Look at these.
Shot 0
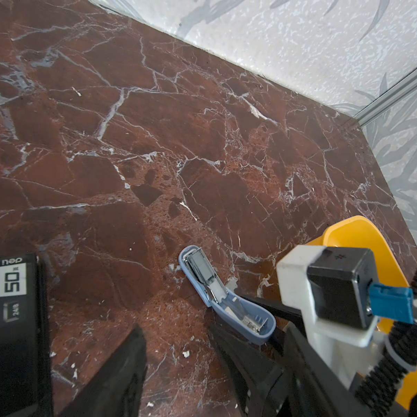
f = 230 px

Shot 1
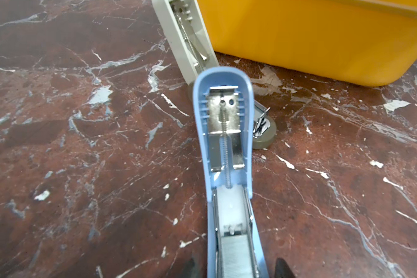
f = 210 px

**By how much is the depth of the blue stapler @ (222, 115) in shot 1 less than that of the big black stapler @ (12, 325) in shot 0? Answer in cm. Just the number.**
2.8

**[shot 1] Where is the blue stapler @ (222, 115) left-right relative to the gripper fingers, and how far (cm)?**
0.5 left

